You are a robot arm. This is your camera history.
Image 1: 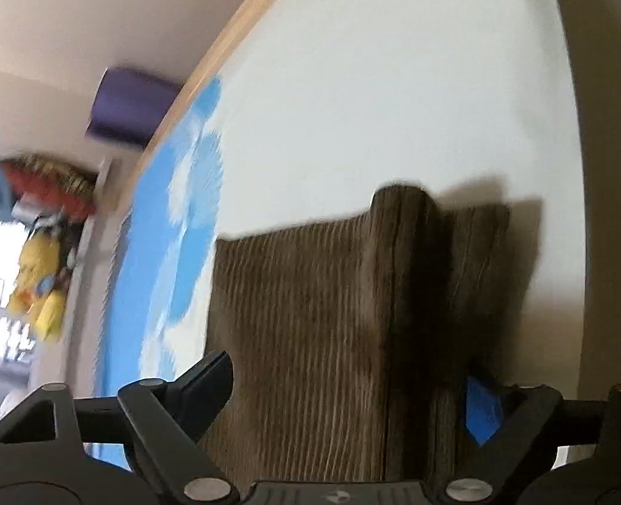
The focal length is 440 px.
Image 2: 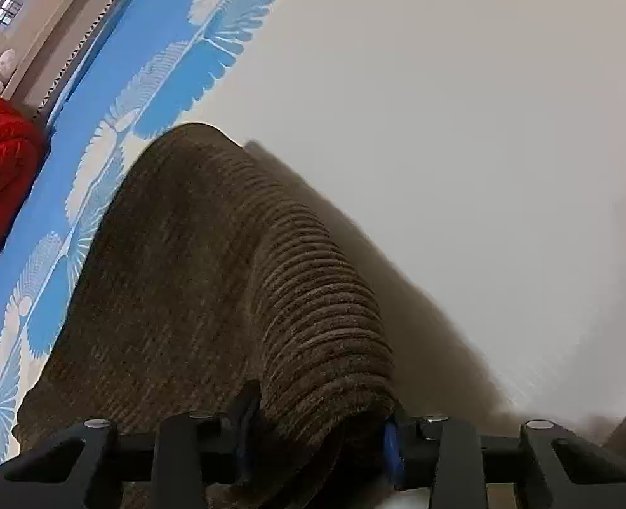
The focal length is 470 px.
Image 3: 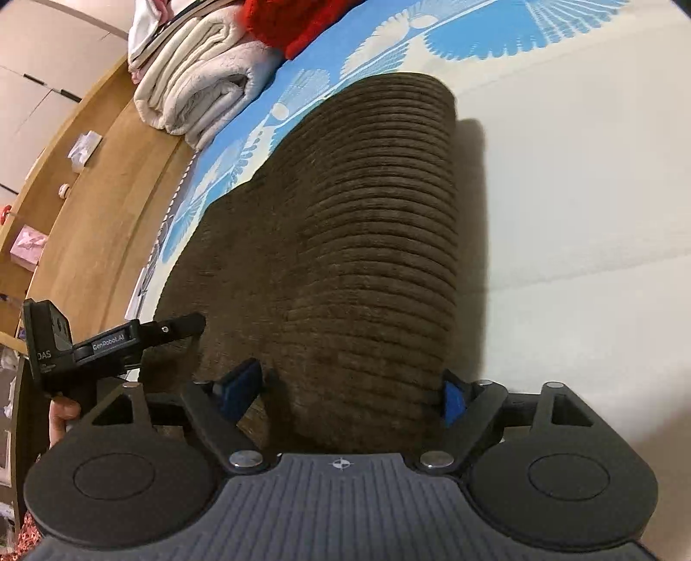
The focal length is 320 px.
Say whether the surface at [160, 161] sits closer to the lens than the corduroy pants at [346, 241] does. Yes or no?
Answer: no
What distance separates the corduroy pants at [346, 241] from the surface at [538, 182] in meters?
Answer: ~0.12 metres
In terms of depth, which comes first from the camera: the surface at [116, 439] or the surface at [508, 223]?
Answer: the surface at [116, 439]
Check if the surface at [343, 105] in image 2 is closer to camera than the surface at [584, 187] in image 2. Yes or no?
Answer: no
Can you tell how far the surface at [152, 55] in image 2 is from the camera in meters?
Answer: ~0.60 metres
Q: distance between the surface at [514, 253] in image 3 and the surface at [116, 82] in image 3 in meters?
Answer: ~1.57 metres
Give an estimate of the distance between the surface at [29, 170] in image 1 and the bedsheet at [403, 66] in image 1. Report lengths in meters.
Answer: ~1.44 metres
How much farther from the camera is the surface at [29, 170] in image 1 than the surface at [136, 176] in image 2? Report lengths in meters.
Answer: 1.00 metres
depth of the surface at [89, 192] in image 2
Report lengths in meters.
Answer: ~0.54 metres
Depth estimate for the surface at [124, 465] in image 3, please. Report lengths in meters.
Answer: ~0.05 metres
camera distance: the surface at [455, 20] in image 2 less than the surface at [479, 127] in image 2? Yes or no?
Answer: no
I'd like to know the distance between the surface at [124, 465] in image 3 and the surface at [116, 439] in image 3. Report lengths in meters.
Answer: ~0.01 metres
